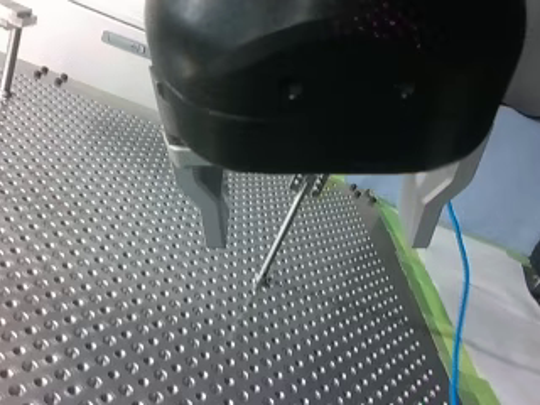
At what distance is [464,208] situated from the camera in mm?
1078

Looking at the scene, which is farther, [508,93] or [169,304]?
[508,93]

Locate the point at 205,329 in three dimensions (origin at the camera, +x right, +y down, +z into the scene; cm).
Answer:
(-5.2, 10.2, 40.7)

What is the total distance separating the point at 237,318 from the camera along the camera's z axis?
0.44 m

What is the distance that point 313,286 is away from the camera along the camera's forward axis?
1.760 feet

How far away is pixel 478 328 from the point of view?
620mm

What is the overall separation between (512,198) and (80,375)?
1.03 meters

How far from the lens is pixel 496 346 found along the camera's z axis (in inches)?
23.68

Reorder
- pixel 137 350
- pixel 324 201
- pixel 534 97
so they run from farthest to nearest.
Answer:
pixel 534 97 → pixel 324 201 → pixel 137 350

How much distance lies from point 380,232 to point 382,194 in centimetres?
34.0

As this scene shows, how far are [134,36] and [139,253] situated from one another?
2.916 ft

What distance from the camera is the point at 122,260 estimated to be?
0.45m

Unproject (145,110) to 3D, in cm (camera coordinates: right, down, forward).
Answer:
(-19.5, -14.4, 81.3)

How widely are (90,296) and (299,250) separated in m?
0.27

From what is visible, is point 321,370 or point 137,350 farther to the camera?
point 321,370

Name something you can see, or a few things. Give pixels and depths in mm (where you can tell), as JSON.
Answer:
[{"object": "thin post", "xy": [282, 235], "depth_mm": 487}, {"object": "cable", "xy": [463, 296]}]

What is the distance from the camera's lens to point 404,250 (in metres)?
0.73

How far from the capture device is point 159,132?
75.3cm
